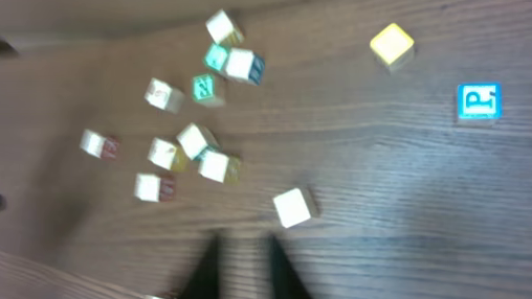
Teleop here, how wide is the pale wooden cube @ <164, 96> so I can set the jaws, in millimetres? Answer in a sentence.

The pale wooden cube @ <164, 96> has a width of 45 mm.

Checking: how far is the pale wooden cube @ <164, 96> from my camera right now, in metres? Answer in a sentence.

Seen from the camera, the pale wooden cube @ <164, 96> lies at a depth of 0.439 m.

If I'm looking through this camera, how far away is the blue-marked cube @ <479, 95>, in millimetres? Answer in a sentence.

The blue-marked cube @ <479, 95> sits 280 mm from the camera.

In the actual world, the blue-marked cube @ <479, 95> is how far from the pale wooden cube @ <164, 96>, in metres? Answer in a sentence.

A straight line from the blue-marked cube @ <479, 95> to the pale wooden cube @ <164, 96> would be 0.341 m long.

